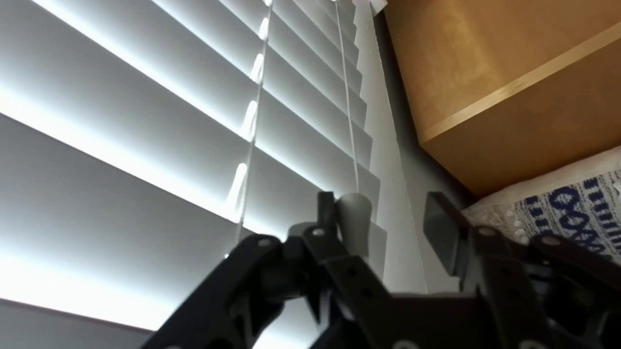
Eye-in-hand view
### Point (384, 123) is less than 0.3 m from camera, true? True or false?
false

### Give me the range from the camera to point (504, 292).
0.087 m, roughly.

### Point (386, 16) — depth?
Estimated at 0.796 m.

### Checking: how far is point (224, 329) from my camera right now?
0.083 m, roughly.

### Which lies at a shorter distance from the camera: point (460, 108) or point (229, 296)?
Looks like point (229, 296).

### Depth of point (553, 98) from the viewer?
0.502 m.

